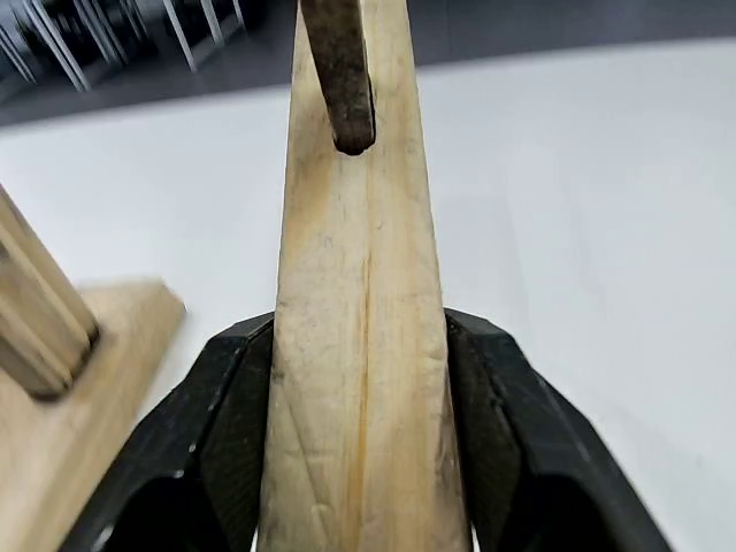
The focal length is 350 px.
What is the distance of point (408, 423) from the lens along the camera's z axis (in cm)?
7.0

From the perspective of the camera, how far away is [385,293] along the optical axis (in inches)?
3.22

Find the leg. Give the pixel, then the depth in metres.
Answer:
(362, 346), 0.077 metres

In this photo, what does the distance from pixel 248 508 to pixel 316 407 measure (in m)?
0.021

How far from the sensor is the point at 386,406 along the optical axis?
0.071m

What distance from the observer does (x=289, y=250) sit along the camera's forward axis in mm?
89

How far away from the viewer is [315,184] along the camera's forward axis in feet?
0.311

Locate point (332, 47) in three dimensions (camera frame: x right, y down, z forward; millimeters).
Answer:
(-7, -55, 77)

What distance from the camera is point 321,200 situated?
0.093 m

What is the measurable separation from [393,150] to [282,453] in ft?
0.264

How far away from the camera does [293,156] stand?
99 millimetres

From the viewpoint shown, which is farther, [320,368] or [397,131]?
[397,131]

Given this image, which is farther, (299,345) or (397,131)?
(397,131)

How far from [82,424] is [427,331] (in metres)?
0.158

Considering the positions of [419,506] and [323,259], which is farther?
[323,259]

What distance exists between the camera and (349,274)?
3.33 inches

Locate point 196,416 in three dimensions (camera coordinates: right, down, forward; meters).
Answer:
(-0.027, 0.019, 0.057)
